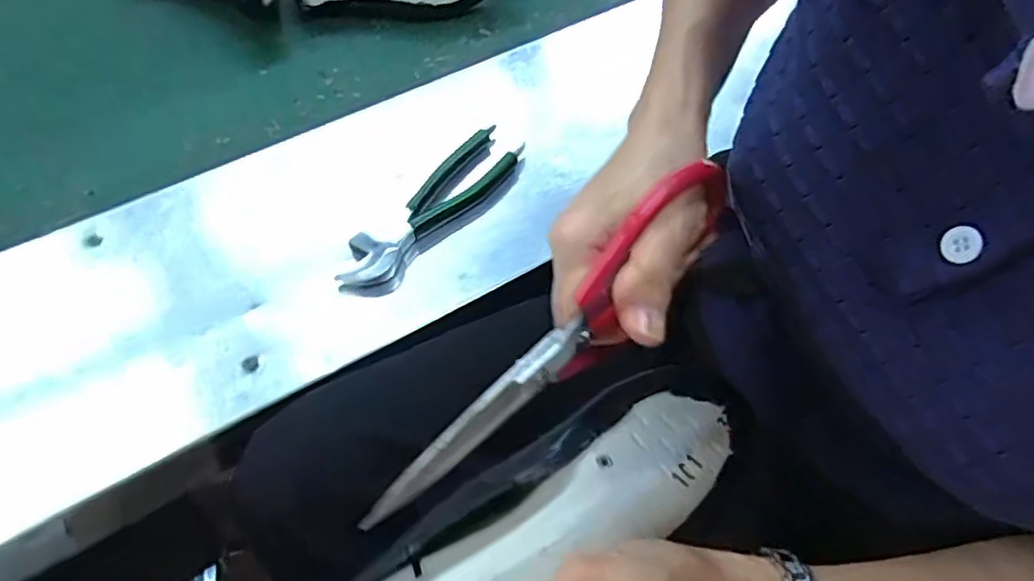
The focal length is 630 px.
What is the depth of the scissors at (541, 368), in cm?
26.5
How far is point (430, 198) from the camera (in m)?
0.507
